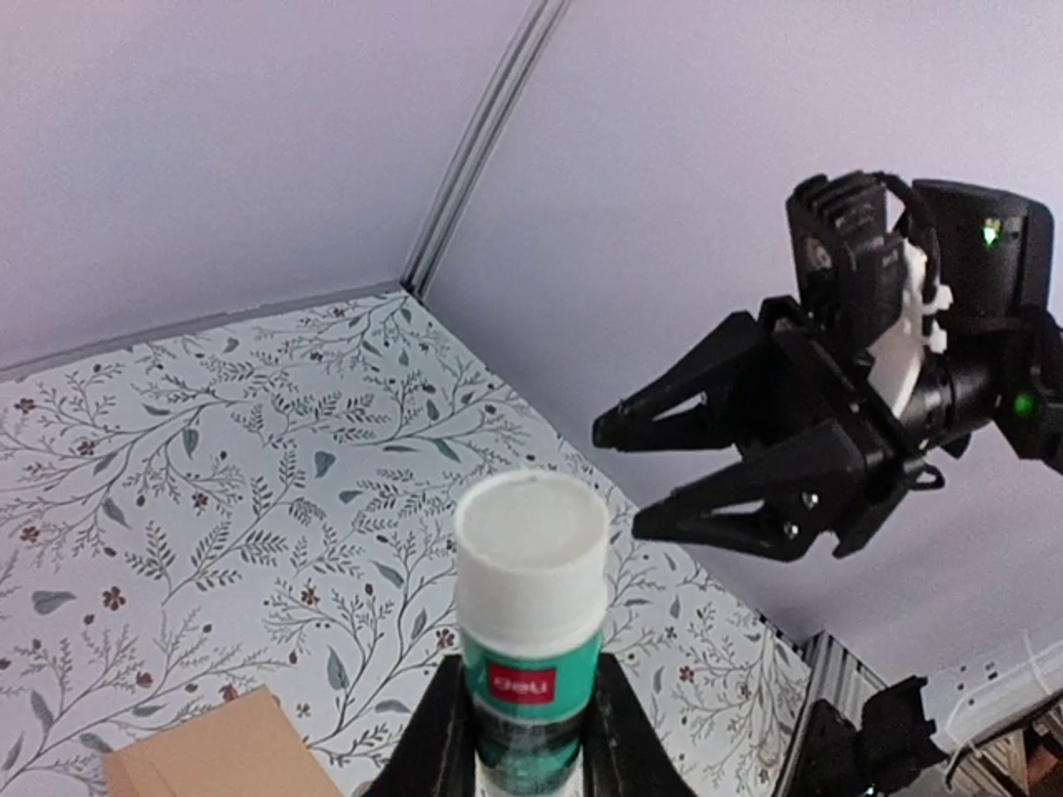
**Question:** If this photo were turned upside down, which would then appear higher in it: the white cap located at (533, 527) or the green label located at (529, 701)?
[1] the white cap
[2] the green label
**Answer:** 2

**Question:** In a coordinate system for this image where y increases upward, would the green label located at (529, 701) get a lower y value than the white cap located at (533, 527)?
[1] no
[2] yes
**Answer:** 2

